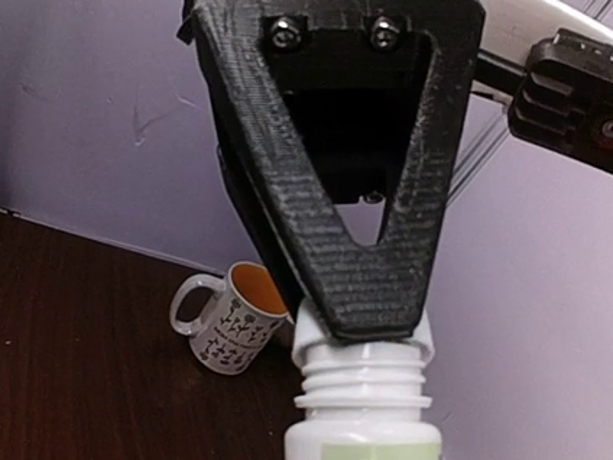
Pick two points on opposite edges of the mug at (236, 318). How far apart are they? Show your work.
Actual span ≈ 11.5 cm
Edges: (194, 276), (264, 346)
Span in pixels = √((264 − 194)² + (346 − 276)²) = 99 px
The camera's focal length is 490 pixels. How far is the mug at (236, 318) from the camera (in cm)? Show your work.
Depth = focal length × actual span / span in pixels = 490 × 11.5 / 99 = 56.9 cm
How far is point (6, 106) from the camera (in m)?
0.496
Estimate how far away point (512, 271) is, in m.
0.754
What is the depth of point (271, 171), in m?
0.084
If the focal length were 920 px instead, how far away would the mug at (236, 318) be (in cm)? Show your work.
Depth = focal length × actual span / span in pixels = 920 × 11.5 / 99 = 106.9 cm
